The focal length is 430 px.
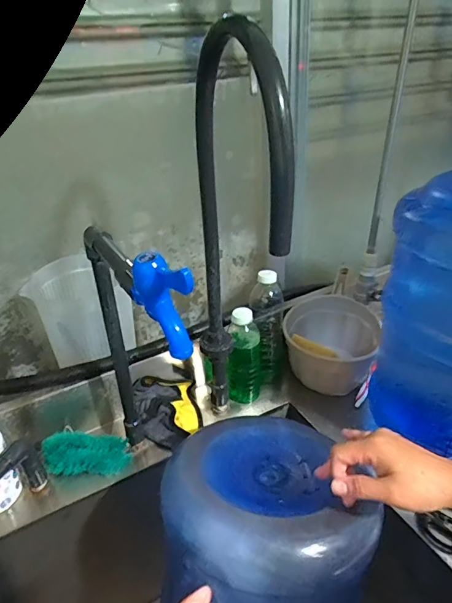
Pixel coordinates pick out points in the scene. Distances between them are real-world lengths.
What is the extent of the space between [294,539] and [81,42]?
946 mm

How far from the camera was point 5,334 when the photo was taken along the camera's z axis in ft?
2.406

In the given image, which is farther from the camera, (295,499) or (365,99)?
(365,99)

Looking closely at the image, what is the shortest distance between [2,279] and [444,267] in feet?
2.055

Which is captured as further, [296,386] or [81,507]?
[296,386]

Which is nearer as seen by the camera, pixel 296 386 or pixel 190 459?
pixel 190 459

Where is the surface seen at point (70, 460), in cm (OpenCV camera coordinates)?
(-22.5, 23.0, 62.8)

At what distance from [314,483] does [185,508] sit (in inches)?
5.89

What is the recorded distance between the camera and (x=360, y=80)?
973mm

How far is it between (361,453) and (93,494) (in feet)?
1.340

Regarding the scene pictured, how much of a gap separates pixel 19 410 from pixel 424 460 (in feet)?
1.816

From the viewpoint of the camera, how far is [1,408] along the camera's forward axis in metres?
0.630

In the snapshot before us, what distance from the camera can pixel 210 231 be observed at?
571mm

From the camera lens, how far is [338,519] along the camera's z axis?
44.5 centimetres

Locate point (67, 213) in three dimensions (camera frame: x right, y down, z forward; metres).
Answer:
(-0.249, -0.138, 0.683)

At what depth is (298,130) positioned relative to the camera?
2.733 ft

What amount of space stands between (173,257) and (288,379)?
31.0 cm

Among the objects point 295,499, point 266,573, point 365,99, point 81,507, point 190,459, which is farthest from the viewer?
point 365,99

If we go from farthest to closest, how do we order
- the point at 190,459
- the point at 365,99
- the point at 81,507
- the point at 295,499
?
the point at 365,99
the point at 81,507
the point at 190,459
the point at 295,499

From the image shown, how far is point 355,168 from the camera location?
42.63 inches

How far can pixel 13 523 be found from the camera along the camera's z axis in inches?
24.61

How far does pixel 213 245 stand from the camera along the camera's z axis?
0.581 metres

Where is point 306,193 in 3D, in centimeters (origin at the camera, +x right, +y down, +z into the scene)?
(17.5, -23.6, 94.8)
